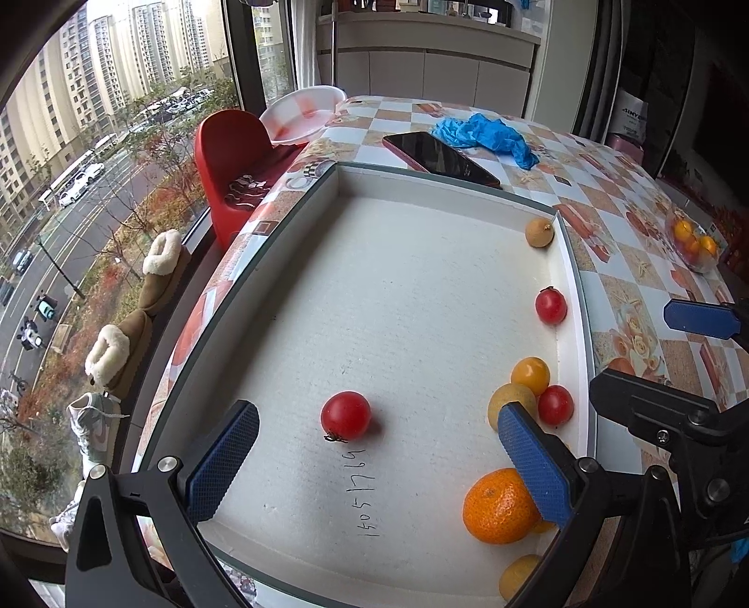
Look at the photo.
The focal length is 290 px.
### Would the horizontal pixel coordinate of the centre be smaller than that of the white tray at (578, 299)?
Yes.

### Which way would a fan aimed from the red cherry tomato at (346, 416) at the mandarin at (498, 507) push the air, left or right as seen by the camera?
Right.

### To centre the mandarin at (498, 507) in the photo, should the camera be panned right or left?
Right.

